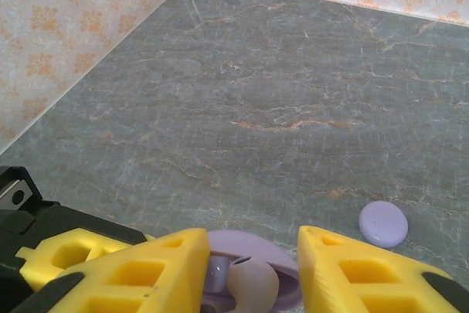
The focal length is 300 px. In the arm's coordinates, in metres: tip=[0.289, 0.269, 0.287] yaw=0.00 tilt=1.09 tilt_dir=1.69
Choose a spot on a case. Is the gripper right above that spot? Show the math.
Case: at (246, 243)
Spot straight below the gripper: (255, 244)
Offset right in the image ≈ -0.003 m
Offset up in the image ≈ 0.000 m
Image right, in the arm's axes = (cos(yaw), sin(yaw)) = (cos(0.00), sin(0.00)) = (1.000, 0.000)
Image up, in the arm's axes = (-sin(yaw), cos(yaw)) = (0.000, 1.000)
Move = offset right × image right + offset up × image up = -0.003 × (1.000, 0.000) + 0.000 × (0.000, 1.000) = (-0.003, 0.000) m
Goal = tip + move = (0.289, 0.269) + (-0.003, 0.000) = (0.286, 0.269) m
Length of the move = √((-0.003)² + 0.000²) = 0.003 m
Lined up (within 0.02 m)? 0.003 < 0.02, so yes
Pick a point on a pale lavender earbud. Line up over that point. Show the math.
Pale lavender earbud: at (252, 283)
Spot straight below the gripper: (255, 244)
Offset right in the image ≈ -0.001 m
Offset up in the image ≈ -0.012 m
Image right, in the arm's axes = (cos(yaw), sin(yaw)) = (cos(0.00), sin(0.00)) = (1.000, 0.000)
Image up, in the arm's axes = (-sin(yaw), cos(yaw)) = (0.000, 1.000)
Move = offset right × image right + offset up × image up = -0.001 × (1.000, 0.000) + (-0.012) × (0.000, 1.000) = (-0.001, -0.012) m
Goal = tip + move = (0.289, 0.269) + (-0.001, -0.012) = (0.288, 0.257) m
Length of the move = √((-0.001)² + (-0.012)²) = 0.012 m
Lined up already (within 0.02 m)? 0.012 < 0.02, so yes
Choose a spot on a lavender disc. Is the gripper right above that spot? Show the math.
Lavender disc: at (383, 222)
Spot straight below the gripper: (255, 244)
Offset right in the image ≈ 0.086 m
Offset up in the image ≈ 0.077 m
Image right, in the arm's axes = (cos(yaw), sin(yaw)) = (cos(0.00), sin(0.00)) = (1.000, 0.000)
Image up, in the arm's axes = (-sin(yaw), cos(yaw)) = (0.000, 1.000)
Move = offset right × image right + offset up × image up = 0.086 × (1.000, 0.000) + 0.077 × (0.000, 1.000) = (0.086, 0.077) m
Goal = tip + move = (0.289, 0.269) + (0.086, 0.077) = (0.375, 0.346) m
Length of the move = √(0.086² + 0.077²) = 0.115 m
Lined up (within 0.02 m)? 0.115 ≥ 0.02, so no
